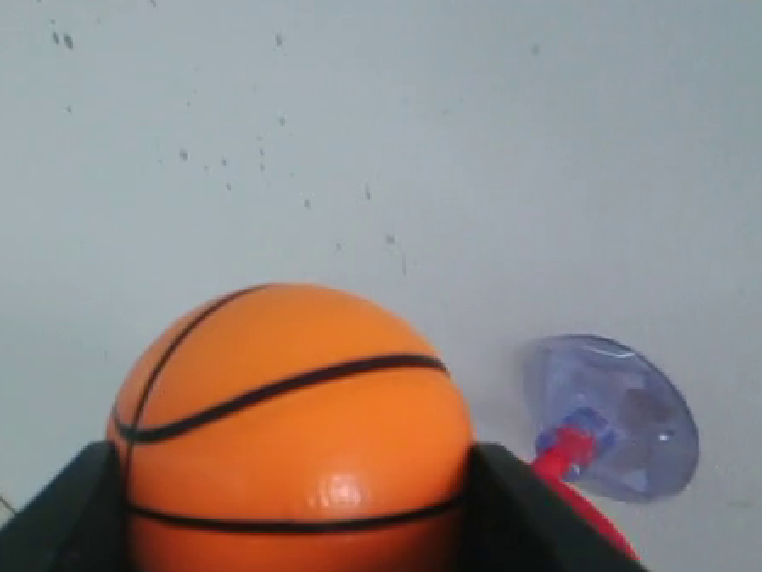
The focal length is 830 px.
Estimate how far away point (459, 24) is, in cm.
18.5
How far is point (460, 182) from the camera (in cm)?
19.8
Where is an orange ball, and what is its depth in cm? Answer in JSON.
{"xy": [291, 433], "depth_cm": 9.9}
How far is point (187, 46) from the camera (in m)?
0.258
